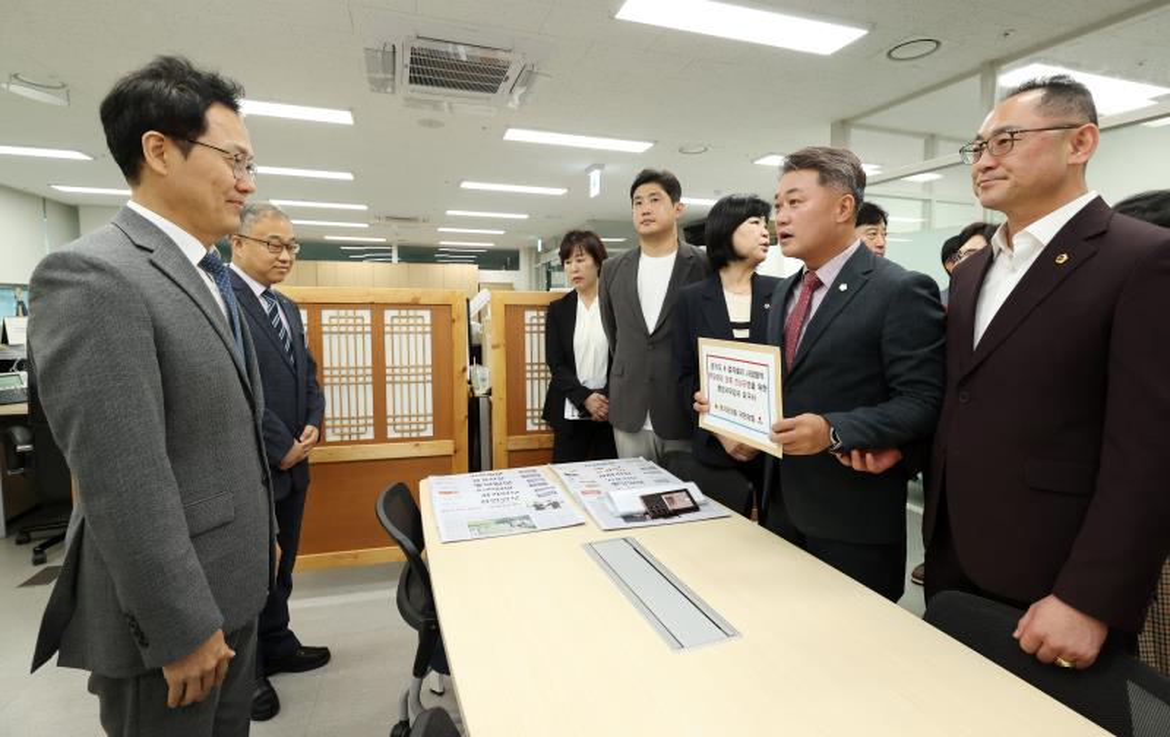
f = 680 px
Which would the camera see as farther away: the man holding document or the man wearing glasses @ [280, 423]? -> the man wearing glasses
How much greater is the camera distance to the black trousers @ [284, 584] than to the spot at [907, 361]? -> 0.73 meters
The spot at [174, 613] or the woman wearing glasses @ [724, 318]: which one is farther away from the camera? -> the woman wearing glasses @ [724, 318]
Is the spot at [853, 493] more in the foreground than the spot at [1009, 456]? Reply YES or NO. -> NO
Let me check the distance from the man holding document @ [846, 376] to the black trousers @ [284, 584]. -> 1.84 meters
